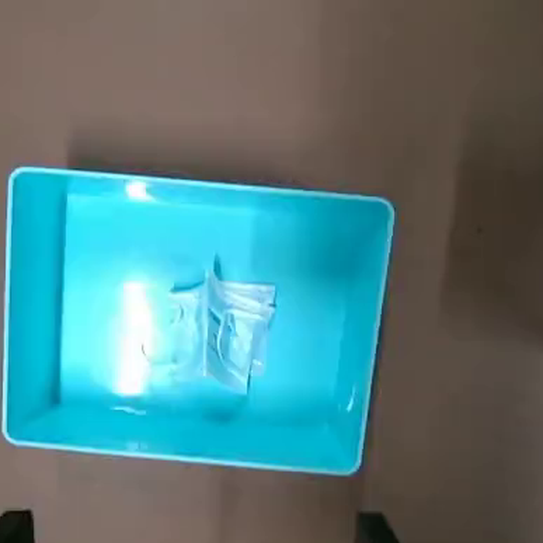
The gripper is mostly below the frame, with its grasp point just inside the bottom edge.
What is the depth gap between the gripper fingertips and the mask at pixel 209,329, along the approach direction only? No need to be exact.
Around 0.41 meters forward.
